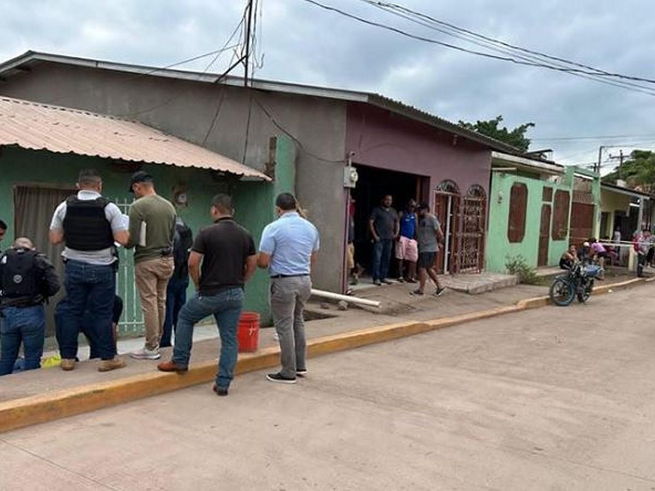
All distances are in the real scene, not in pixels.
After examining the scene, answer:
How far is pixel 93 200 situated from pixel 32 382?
5.24ft

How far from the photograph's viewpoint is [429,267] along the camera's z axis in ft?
37.9

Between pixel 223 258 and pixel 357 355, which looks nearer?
pixel 223 258

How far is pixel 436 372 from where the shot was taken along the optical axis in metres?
6.92

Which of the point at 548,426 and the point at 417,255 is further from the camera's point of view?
the point at 417,255

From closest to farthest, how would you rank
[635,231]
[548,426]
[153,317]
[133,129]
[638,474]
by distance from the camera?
[638,474] < [548,426] < [153,317] < [133,129] < [635,231]

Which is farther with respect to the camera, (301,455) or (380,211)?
(380,211)

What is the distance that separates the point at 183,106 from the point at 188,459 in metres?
8.56

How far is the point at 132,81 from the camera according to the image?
1232cm

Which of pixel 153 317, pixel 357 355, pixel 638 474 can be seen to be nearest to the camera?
pixel 638 474

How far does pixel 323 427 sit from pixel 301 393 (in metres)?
0.99

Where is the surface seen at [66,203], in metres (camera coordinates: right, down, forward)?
(-2.23, -0.36, 5.45)

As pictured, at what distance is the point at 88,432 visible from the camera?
4605 mm

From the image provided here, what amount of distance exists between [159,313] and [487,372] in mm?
3553

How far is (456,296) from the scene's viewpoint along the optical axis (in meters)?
12.3

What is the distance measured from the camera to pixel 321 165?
10469 mm

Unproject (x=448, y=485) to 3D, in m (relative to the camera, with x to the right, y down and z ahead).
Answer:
(0.74, 1.47, 3.89)

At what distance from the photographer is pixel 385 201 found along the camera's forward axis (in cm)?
1217

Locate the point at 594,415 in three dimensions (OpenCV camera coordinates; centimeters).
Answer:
(230, 146, 548)

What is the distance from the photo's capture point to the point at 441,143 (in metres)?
13.5

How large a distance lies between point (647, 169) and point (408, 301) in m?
30.2

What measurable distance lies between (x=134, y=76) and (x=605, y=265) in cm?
1753

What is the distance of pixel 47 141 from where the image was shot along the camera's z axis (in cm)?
739
